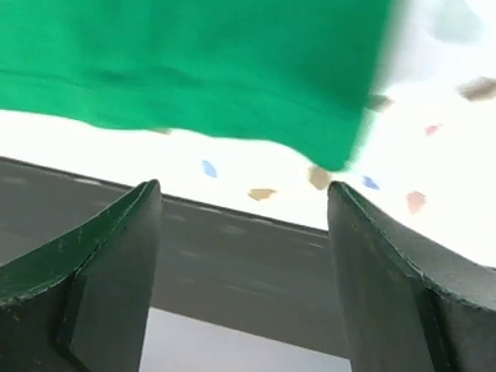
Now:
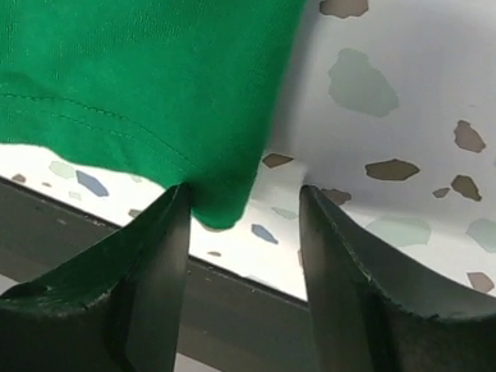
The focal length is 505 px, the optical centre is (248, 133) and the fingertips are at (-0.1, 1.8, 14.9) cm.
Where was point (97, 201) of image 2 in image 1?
[209, 185]
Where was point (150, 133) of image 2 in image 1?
[280, 97]
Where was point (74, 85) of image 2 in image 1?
[218, 68]
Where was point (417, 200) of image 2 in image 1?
out of view
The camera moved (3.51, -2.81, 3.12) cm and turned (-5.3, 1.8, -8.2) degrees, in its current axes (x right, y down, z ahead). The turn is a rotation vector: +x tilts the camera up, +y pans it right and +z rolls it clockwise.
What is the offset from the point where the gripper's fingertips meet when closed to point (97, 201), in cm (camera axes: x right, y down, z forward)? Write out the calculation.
In image 1: (209, 185)
Lens distortion: small
Without the rotation = (209, 185) rotated by (5.3, -1.8, 8.2) degrees = (190, 131)
Parallax in x = 190 − 97 = 93 px
Pixels from centre = 190 − 248 = -58 px
Depth = (focal length × move right − pixels from centre × move ahead) / parallax = (505 × 3.51 − (-58) × 3.12) / 93 = (1772.55 − (-180.96)) / 93 = 1953.51 / 93 = 21.0 cm
Right of the camera = (x − centre x) × depth / focal length = (97 − 248) × 21.0 / 505 = -6.3 cm
Down from the camera = (y − centre y) × depth / focal length = (201 − 133) × 21.0 / 505 = 2.8 cm
From the fingertips = (right, down, depth) − fingertips = (-6.3, 2.8, 21.0) − (-0.1, 1.8, 14.9) = (-6.2, 1.0, 6.1) cm
Between the fingers? no
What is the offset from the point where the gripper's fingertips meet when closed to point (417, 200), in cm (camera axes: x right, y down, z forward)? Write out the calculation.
In image 1: out of view, so can't triangulate
Depth by eye ≈ 13.7 cm
Right of the camera = (x − centre x) × depth / focal length = (417 − 248) × 13.7 / 505 = 4.6 cm
Down from the camera = (y − centre y) × depth / focal length = (200 − 133) × 13.7 / 505 = 1.8 cm
From the fingertips = (right, down, depth) − fingertips = (4.6, 1.8, 13.7) − (-0.1, 1.8, 14.9) = (4.7, 0.0, -1.2) cm
Between the fingers? maybe
